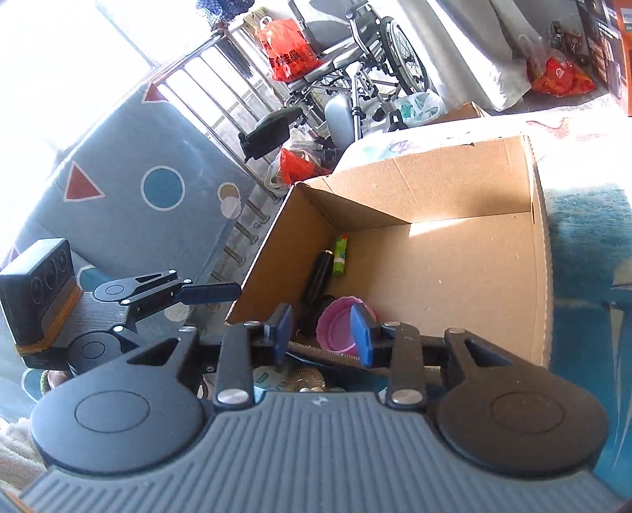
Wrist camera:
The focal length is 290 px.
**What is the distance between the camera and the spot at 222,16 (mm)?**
1123 millimeters

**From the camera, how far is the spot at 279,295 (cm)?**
39.5 centimeters

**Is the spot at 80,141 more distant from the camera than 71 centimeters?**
yes

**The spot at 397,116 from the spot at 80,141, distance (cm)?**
150.3 centimeters

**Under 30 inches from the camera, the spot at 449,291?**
yes

